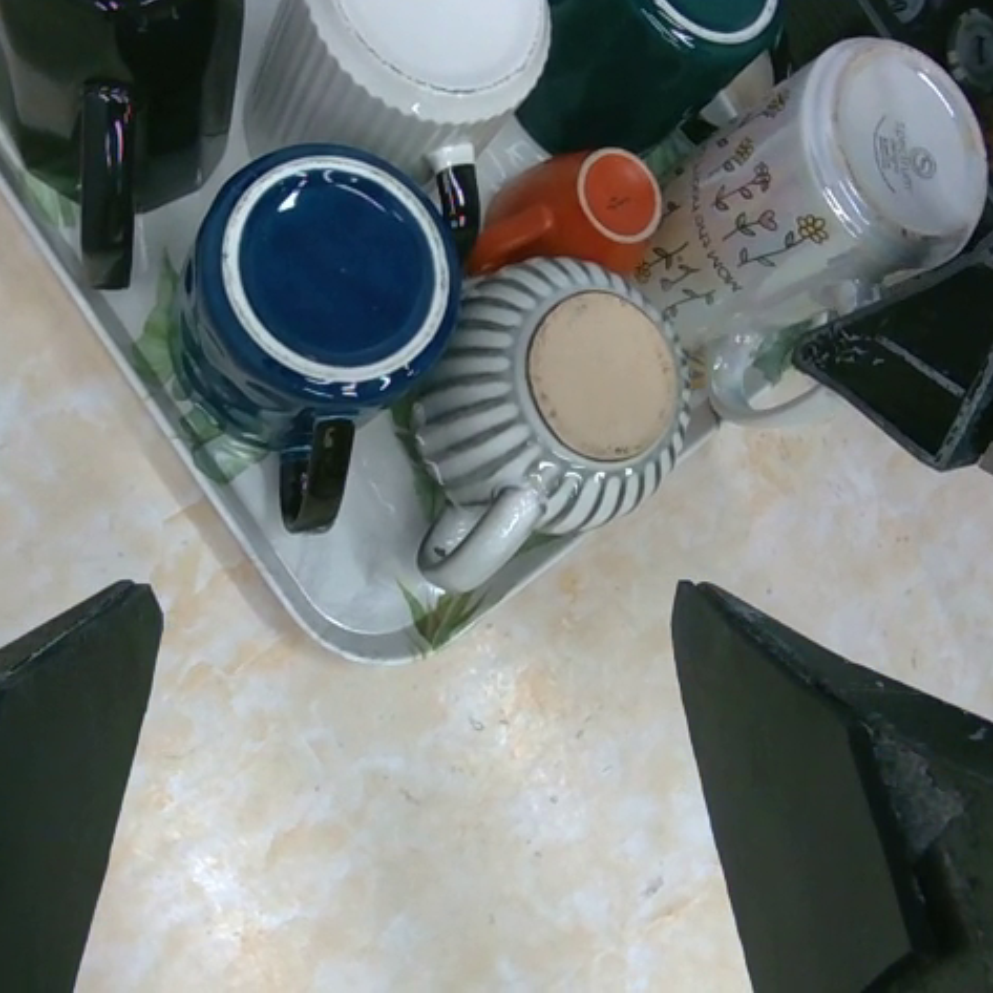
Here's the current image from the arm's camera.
Operator: Suppose someone exchanges the positions of the white ribbed mug at (399, 70) and the black mug at (110, 57); where would the white ribbed mug at (399, 70) sit relative to the black mug at (110, 57) in the photo, right or left?
Robot: left
Operator: In Hebrew reading order, which of the black mug at (110, 57) or the navy mug at (320, 280) would be read last?
Robot: the black mug
Operator: Would nudging the white ribbed mug at (399, 70) rightward in the camera's view give it more room from the dark green mug at (653, 43)?
Robot: no
Operator: After rotating this photo by 360 degrees, is the grey-striped mug at (555, 404) to the right or left of the navy mug at (320, 280)?
Robot: right
Operator: Rejecting the object shown higher in the frame, which of the dark green mug at (653, 43) or the small orange cup at (578, 206) would be chosen?
Robot: the small orange cup
